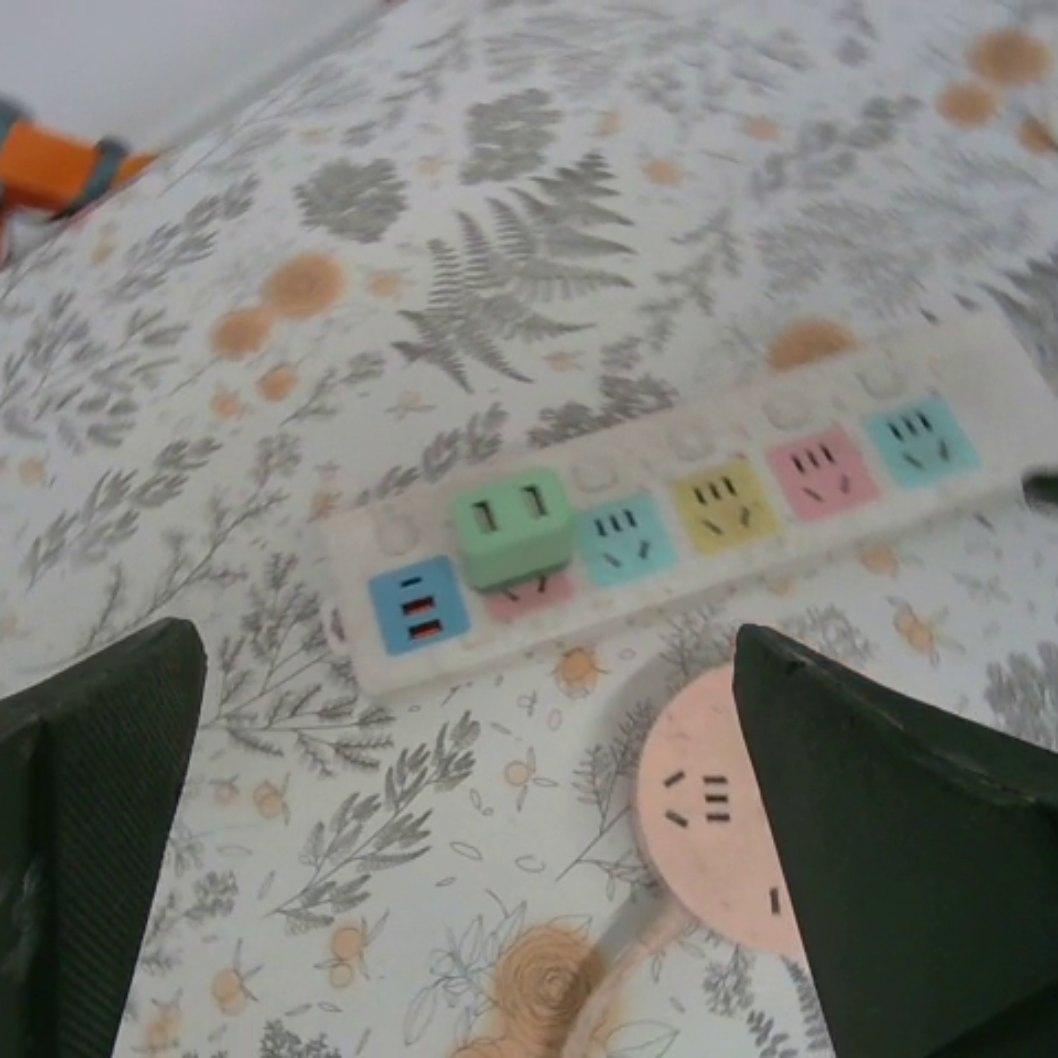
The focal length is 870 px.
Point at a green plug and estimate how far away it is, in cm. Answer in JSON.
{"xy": [512, 530], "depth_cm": 29.8}
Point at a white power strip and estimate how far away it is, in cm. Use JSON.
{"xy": [995, 386], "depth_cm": 34.7}
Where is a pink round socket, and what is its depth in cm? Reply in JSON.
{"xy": [719, 805], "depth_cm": 30.1}
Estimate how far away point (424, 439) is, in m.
0.40
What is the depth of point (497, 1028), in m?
0.31
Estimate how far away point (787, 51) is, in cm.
46.7
